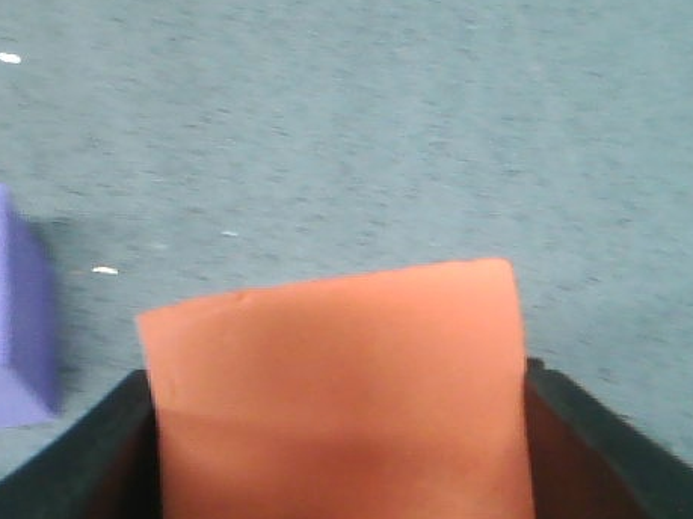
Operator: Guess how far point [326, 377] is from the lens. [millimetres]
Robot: Around 108 mm
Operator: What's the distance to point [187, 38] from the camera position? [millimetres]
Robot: Around 346 mm
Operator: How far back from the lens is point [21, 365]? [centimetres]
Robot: Around 22.2 cm
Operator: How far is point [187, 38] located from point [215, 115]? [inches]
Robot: Around 1.8 in
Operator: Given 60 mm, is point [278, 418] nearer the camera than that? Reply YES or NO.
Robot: NO
